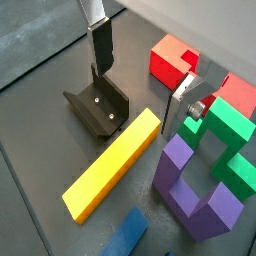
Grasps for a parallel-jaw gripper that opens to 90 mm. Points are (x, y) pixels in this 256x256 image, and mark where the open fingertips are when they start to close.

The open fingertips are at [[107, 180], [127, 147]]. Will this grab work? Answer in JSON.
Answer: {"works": false, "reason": "too_narrow"}

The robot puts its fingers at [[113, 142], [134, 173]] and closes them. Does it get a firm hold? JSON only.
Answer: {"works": true}

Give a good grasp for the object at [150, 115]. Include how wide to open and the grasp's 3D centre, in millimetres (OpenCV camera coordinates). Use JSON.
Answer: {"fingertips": [[107, 142], [128, 189]], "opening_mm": 83, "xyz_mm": [-15, 52, 297]}

